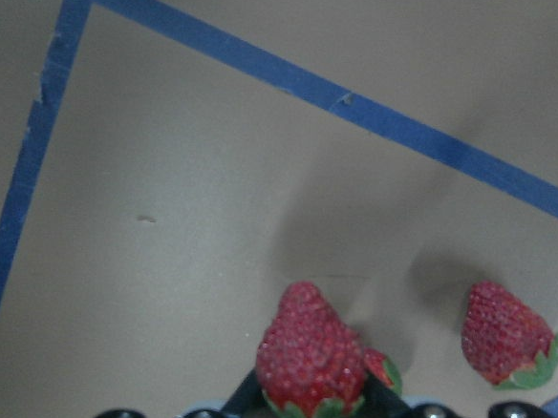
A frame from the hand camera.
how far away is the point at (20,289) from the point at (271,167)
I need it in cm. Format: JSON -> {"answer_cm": 11.8}
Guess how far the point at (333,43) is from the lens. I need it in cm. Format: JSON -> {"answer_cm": 15.4}
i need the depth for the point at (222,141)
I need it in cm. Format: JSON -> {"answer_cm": 16.4}
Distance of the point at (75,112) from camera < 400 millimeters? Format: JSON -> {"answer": true}
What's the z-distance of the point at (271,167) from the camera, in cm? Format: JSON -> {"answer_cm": 16.6}
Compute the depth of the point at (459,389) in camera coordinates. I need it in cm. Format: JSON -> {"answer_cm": 18.7}
